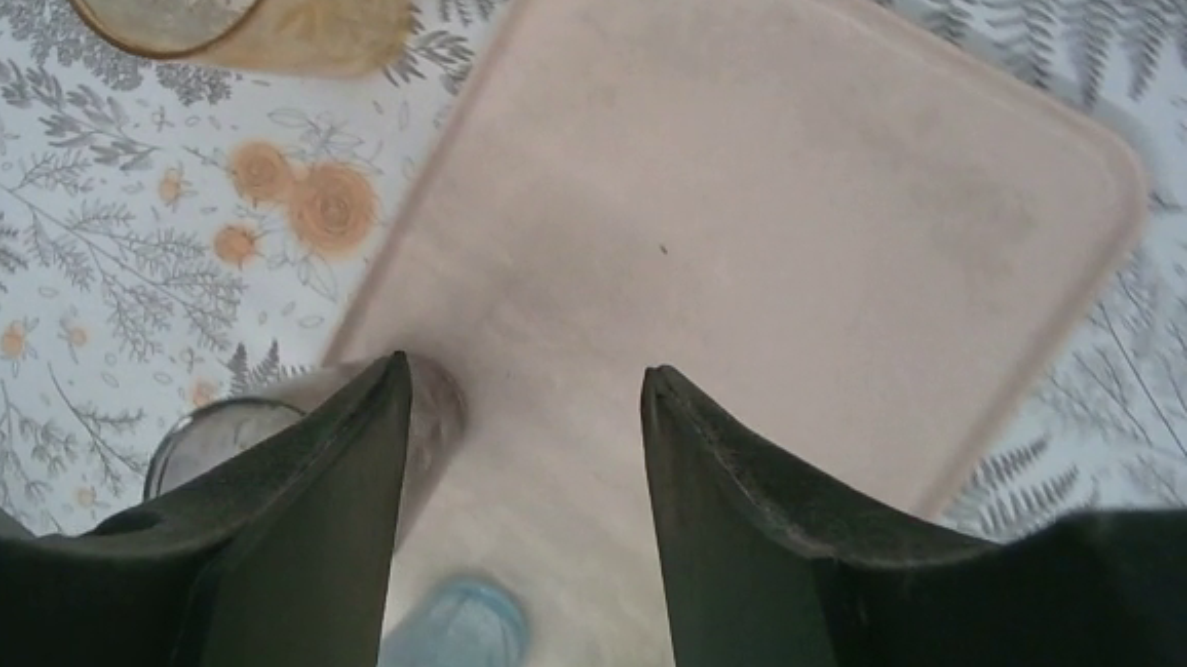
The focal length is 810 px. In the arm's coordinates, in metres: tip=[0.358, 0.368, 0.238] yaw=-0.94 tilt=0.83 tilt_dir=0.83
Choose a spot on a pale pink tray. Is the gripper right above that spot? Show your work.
Pale pink tray: pixel (715, 169)
Where the gripper would land: (633, 286)
Offset right in the picture ≈ 0.035 m
Offset up in the picture ≈ 0.053 m
Picture right, in the arm's axes = (cos(yaw), sin(yaw)) = (cos(-0.94), sin(-0.94)) = (0.590, -0.808)
Picture up, in the arm's axes = (-sin(yaw), cos(yaw)) = (0.808, 0.590)
Move = offset right * picture right + offset up * picture up = 0.035 * (0.590, -0.808) + 0.053 * (0.808, 0.590) = (0.063, 0.003) m
New position = tip + move = (0.358, 0.368) + (0.063, 0.003) = (0.421, 0.371) m
Distance to move = sqrt(0.063^2 + 0.003^2) = 0.063 m
Lined up (within 0.02 m)? 0.063 >= 0.02, so no
